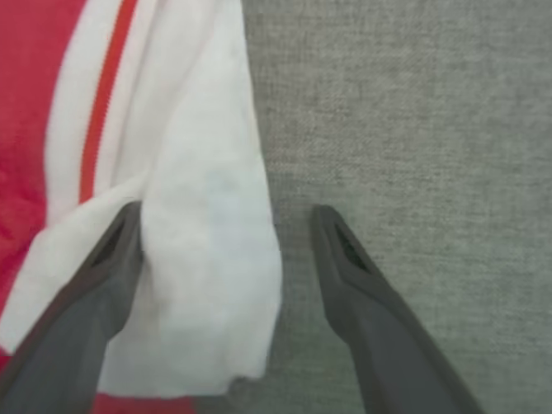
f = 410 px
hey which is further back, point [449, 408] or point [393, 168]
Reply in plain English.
Point [393, 168] is farther.
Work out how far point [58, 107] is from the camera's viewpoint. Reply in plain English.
Point [58, 107] sits about 8.6 cm away.
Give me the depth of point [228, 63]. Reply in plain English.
About 9.2 cm.
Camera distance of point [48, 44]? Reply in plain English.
I'd say 8.6 cm.
